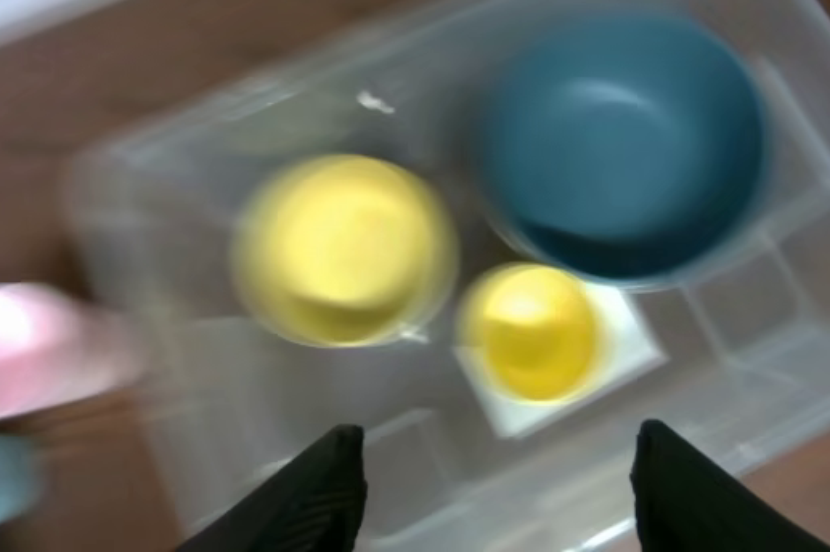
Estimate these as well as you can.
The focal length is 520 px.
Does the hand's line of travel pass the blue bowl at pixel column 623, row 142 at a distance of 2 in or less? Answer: No
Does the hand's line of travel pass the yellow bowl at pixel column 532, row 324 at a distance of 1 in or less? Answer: No
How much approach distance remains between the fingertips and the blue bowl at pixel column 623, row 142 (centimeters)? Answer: 28.3
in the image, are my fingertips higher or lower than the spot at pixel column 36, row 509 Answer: Higher
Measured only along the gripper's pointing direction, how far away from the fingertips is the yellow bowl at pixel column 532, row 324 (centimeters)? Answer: 17.4
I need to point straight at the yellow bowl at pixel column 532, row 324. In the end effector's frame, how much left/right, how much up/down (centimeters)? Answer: 2.5 to the right / 8.5 down
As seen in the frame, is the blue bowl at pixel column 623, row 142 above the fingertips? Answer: Yes
